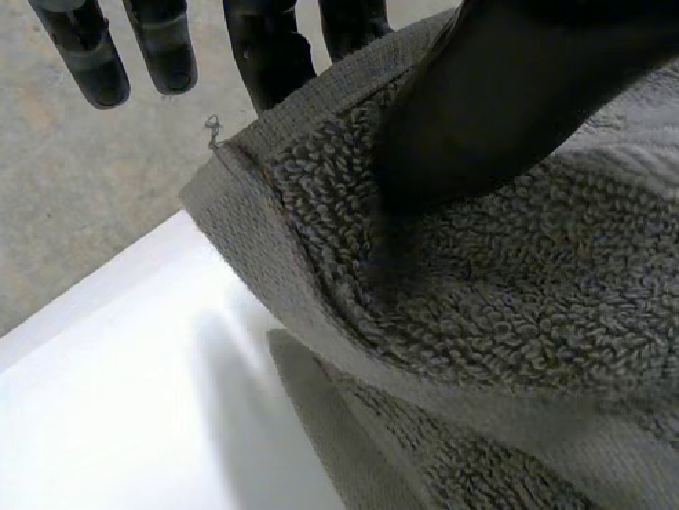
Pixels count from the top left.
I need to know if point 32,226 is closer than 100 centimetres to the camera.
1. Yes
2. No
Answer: 1. Yes
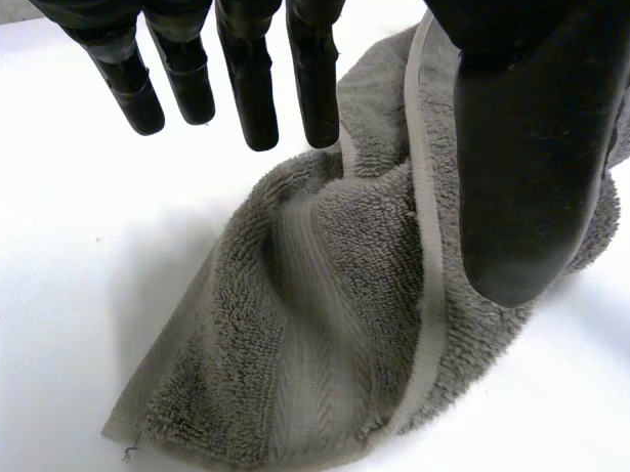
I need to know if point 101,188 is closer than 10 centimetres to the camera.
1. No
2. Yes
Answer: 1. No
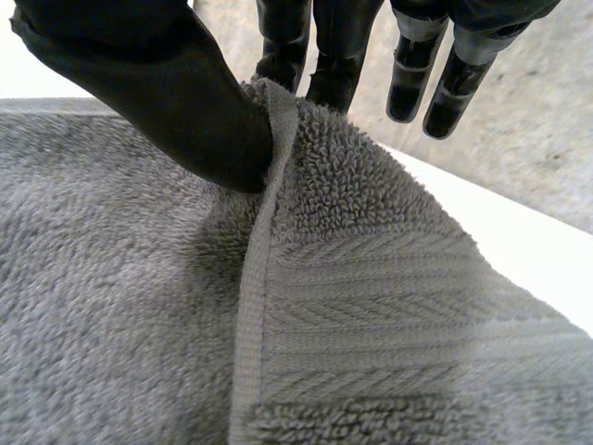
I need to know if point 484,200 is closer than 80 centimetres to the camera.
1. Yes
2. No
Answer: 1. Yes
